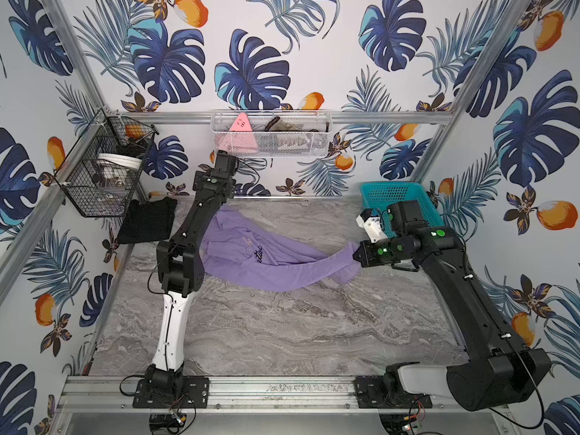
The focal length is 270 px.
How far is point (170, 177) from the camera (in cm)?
120.0
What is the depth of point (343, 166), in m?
1.152
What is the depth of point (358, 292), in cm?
95.9
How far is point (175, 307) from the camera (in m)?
0.645
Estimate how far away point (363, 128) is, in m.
1.017
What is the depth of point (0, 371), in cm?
57.5
